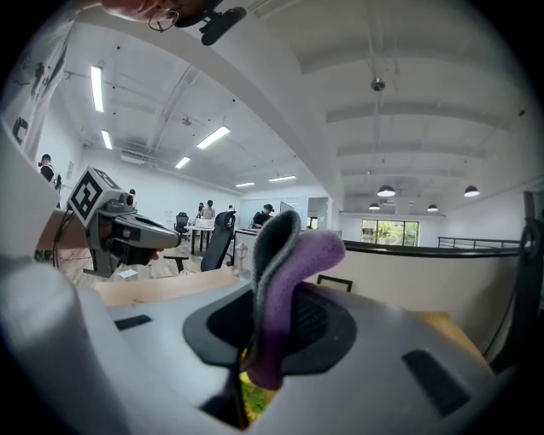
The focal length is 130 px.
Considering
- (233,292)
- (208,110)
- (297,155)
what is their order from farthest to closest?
(208,110)
(297,155)
(233,292)

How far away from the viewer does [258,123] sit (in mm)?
2885

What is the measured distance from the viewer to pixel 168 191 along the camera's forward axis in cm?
430.2

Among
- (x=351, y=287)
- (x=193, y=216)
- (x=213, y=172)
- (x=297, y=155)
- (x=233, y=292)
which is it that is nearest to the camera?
(x=233, y=292)

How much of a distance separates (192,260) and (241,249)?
279.7cm

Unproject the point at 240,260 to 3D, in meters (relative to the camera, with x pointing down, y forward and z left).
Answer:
(0.254, 0.730, 0.187)

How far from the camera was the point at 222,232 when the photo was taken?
104.8cm

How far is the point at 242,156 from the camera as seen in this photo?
4.483 meters

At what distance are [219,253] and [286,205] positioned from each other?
326.4 centimetres

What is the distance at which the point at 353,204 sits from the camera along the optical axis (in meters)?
5.433

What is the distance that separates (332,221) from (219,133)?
4657 millimetres

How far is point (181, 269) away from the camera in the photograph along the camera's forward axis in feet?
3.615

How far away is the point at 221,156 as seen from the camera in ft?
14.679

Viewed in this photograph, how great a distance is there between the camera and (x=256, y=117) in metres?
2.679

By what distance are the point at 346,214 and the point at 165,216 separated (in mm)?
7748

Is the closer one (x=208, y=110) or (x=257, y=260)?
(x=257, y=260)

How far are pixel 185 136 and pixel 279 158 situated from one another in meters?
3.315

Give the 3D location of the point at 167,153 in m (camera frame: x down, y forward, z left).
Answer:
(-2.530, 3.942, 4.147)

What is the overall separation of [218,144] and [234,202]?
2793 mm

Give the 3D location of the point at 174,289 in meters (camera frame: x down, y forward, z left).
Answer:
(0.306, 0.426, 0.410)

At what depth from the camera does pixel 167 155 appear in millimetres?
4059

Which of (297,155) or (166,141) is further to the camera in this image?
(166,141)

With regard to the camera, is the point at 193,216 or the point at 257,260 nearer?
the point at 257,260
